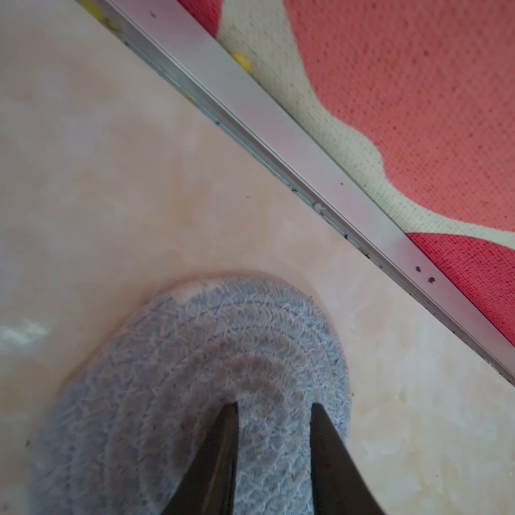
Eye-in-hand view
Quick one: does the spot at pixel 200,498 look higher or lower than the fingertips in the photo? lower
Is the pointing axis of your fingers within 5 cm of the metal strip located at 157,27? no
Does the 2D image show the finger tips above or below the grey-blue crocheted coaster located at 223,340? below
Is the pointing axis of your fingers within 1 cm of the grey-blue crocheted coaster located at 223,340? no
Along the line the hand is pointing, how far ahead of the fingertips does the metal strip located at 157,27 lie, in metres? about 0.072 m
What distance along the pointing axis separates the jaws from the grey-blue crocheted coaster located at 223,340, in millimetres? about 16 mm
